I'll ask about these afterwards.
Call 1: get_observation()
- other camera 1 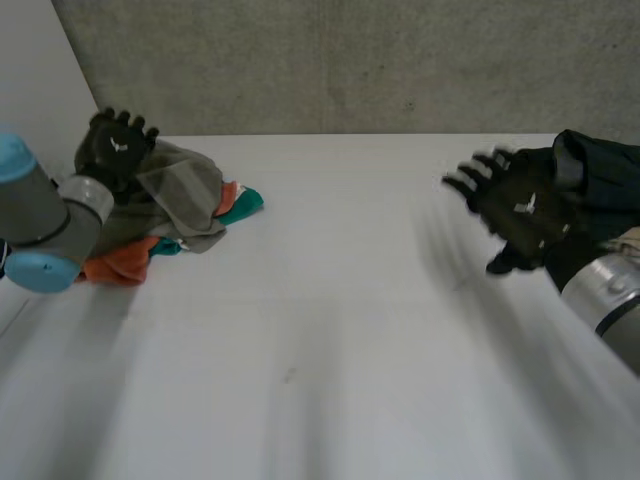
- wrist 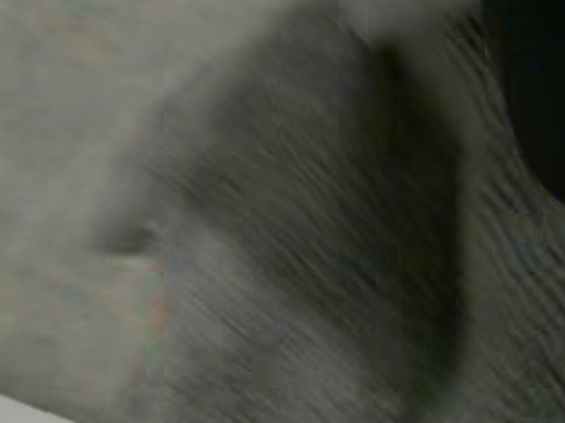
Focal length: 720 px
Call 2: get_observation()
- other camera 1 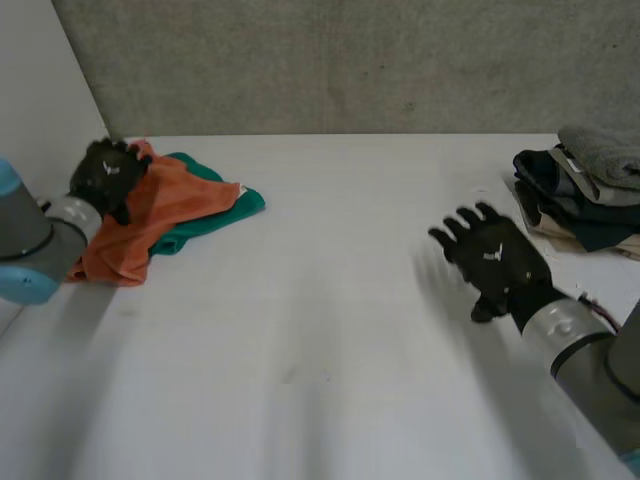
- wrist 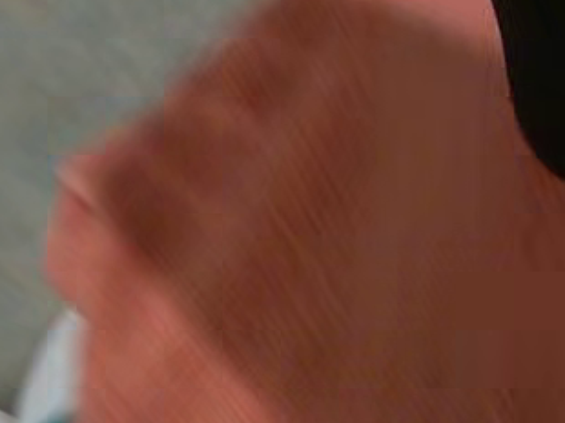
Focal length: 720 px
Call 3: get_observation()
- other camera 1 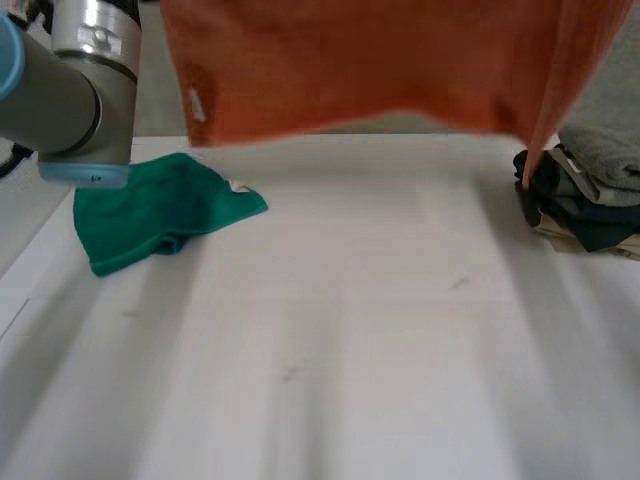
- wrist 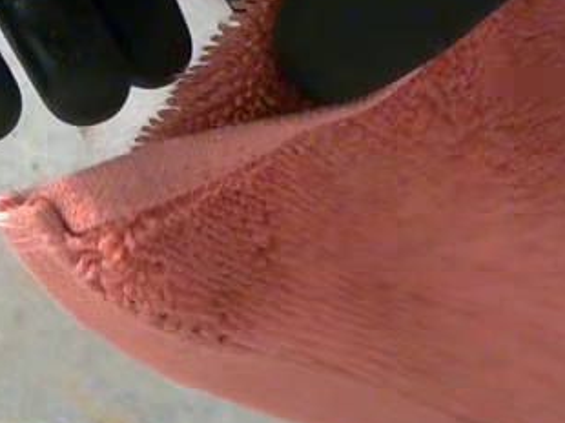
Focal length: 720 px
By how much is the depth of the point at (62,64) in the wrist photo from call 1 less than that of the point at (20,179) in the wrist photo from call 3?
5.2 inches
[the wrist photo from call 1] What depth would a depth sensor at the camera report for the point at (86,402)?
approximately 21.5 inches
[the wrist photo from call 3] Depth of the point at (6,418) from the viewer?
approximately 22.1 inches
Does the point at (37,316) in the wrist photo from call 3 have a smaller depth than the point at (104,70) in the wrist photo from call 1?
no
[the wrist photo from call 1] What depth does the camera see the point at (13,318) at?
approximately 20.1 inches
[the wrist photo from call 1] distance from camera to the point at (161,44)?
approximately 19.9 inches
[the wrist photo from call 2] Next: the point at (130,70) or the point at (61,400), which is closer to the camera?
the point at (61,400)
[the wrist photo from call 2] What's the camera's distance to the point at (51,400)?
approximately 17.6 inches
